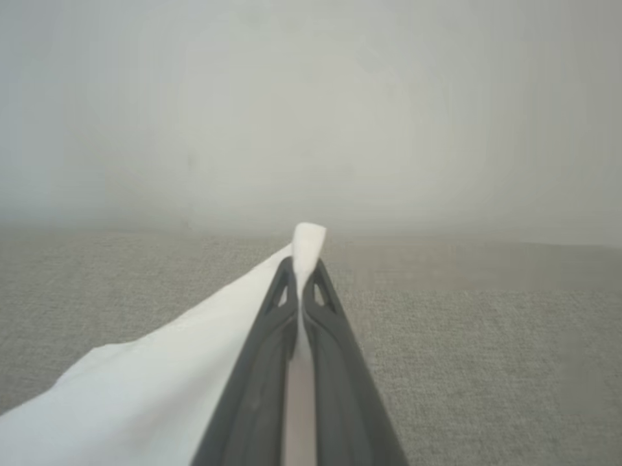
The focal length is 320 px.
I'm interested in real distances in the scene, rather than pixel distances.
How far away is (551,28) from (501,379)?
0.298 m

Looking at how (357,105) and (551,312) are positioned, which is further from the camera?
(357,105)

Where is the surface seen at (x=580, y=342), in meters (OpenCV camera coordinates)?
(0.147, 0.059, 0.162)

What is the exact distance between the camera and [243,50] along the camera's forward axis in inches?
11.51

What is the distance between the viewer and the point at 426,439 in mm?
123

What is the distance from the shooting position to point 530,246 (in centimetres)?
23.9

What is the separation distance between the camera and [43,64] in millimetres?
303

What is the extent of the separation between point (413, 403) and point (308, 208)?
0.274m

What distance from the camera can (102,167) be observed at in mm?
364

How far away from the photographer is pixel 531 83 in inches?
11.59

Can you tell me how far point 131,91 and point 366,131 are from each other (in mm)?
235

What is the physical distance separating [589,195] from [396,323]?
0.339 m

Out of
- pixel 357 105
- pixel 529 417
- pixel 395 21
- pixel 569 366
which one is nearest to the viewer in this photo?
pixel 529 417

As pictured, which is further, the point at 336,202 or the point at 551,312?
the point at 336,202

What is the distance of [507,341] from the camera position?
0.536 ft

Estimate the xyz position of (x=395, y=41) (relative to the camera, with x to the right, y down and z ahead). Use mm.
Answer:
(74, -167, 283)

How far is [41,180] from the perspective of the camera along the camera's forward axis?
376 mm

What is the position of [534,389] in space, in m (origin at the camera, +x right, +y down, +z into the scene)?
(0.106, 0.074, 0.140)

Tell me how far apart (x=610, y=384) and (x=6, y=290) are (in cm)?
35.6

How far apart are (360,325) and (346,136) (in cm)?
21.9

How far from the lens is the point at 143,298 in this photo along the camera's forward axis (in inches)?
7.62

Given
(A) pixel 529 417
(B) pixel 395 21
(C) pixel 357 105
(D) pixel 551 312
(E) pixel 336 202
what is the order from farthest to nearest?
(E) pixel 336 202 > (C) pixel 357 105 > (B) pixel 395 21 > (D) pixel 551 312 > (A) pixel 529 417
